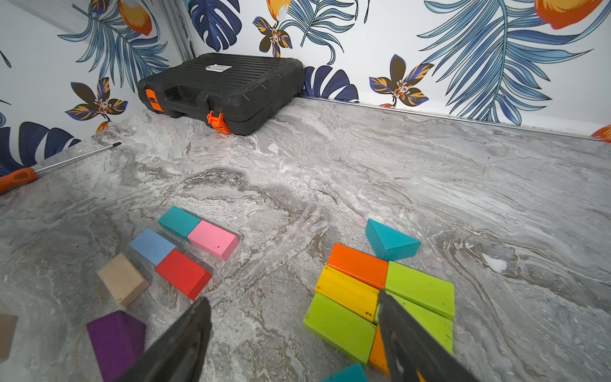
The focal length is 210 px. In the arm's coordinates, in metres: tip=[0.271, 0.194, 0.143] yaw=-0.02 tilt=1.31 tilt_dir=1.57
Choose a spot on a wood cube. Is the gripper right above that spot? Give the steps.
Wood cube: at (126, 284)
Where the gripper would land: (308, 375)
Offset right in the picture: about -0.204 m
Offset up in the picture: about 0.074 m
Picture right, in the arm's axes = (cos(yaw), sin(yaw)) = (cos(-0.02), sin(-0.02)) = (1.000, -0.020)
Picture up, in the arm's axes = (-sin(yaw), cos(yaw)) = (0.020, 1.000)
Move = offset right * picture right + offset up * picture up = -0.204 * (1.000, -0.020) + 0.074 * (0.020, 1.000) = (-0.203, 0.078) m
Goal = tip + move = (0.271, 0.194) + (-0.203, 0.078) = (0.068, 0.272) m
Length of the move = sqrt((-0.203)^2 + 0.078^2) = 0.217 m
Lined up (within 0.02 m)? 0.217 >= 0.02, so no
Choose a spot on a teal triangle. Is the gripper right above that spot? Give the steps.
Teal triangle: at (393, 239)
Where the gripper would land: (308, 375)
Offset right in the picture: about 0.098 m
Offset up in the picture: about 0.104 m
Picture right, in the arm's axes = (cos(yaw), sin(yaw)) = (cos(-0.02), sin(-0.02)) = (1.000, -0.020)
Picture up, in the arm's axes = (-sin(yaw), cos(yaw)) = (0.020, 1.000)
Move = offset right * picture right + offset up * picture up = 0.098 * (1.000, -0.020) + 0.104 * (0.020, 1.000) = (0.100, 0.102) m
Goal = tip + move = (0.271, 0.194) + (0.100, 0.102) = (0.371, 0.296) m
Length of the move = sqrt(0.100^2 + 0.102^2) = 0.143 m
Lined up (within 0.02 m)? 0.143 >= 0.02, so no
